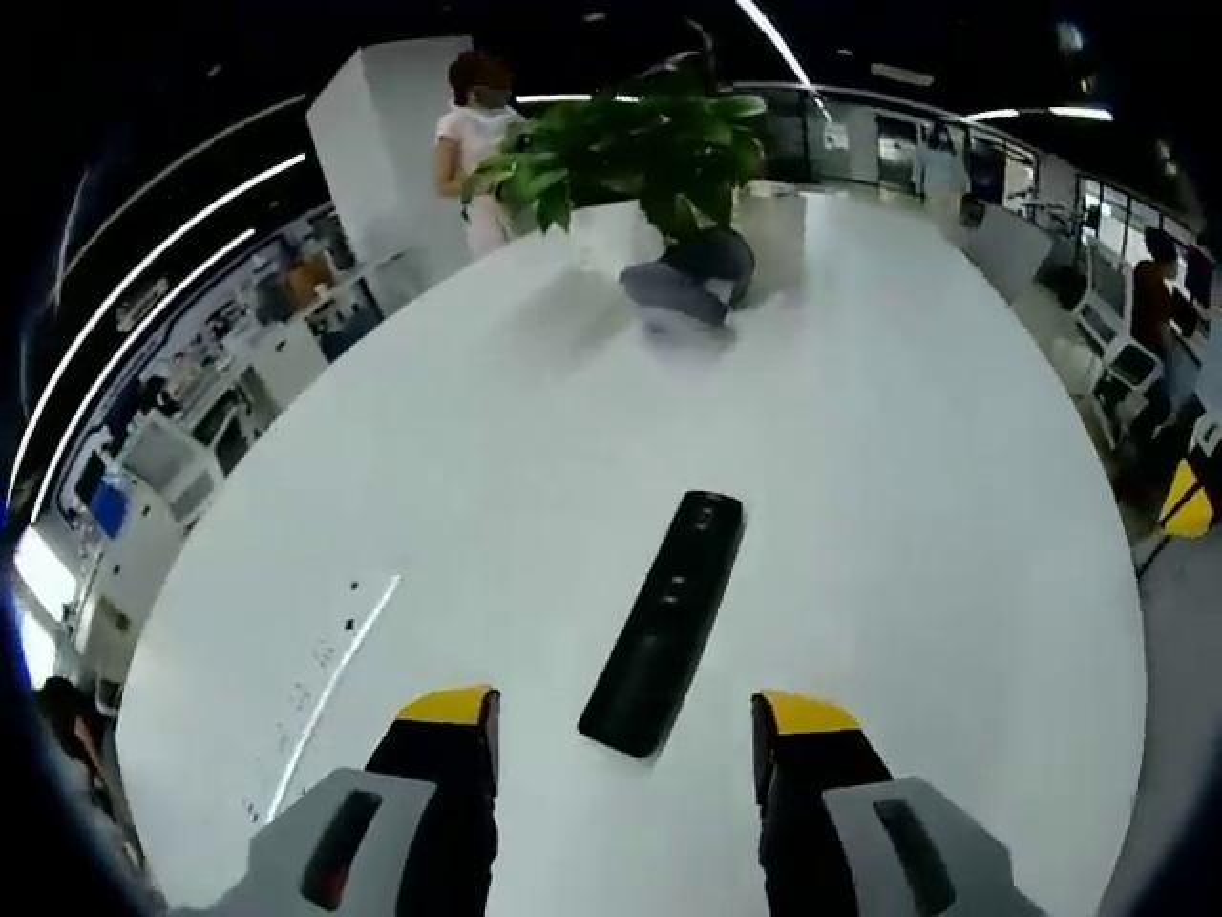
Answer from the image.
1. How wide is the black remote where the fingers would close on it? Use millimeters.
43 mm
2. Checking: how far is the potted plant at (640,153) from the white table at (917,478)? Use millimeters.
405 mm
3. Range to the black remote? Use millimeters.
198 mm
